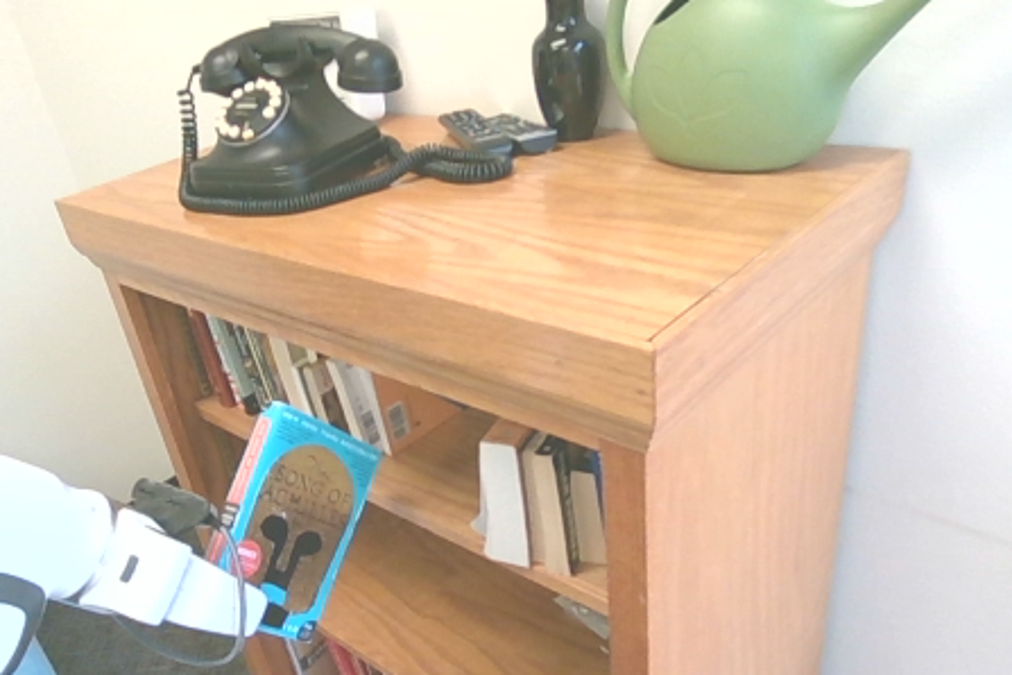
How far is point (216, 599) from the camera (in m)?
0.67
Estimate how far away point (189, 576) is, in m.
0.66
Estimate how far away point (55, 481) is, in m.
0.64
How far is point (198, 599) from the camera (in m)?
0.66
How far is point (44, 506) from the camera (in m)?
0.61
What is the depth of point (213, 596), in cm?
66.6
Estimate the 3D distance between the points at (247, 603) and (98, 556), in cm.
11.7
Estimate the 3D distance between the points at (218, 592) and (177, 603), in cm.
3.1
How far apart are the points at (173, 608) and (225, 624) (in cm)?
4.2
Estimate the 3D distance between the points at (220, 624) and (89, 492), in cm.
14.1
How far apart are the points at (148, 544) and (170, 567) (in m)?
0.03
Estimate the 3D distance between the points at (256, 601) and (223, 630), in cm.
3.5
